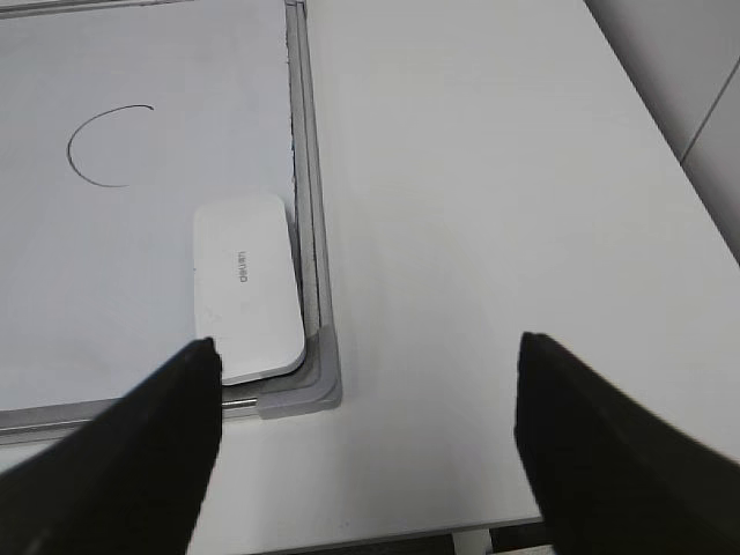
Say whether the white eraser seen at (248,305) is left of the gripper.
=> Yes
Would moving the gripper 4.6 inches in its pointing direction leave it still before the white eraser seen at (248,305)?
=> Yes
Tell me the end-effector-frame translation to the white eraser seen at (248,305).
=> 2.4 inches to the left, then 3.1 inches down, then 6.8 inches forward
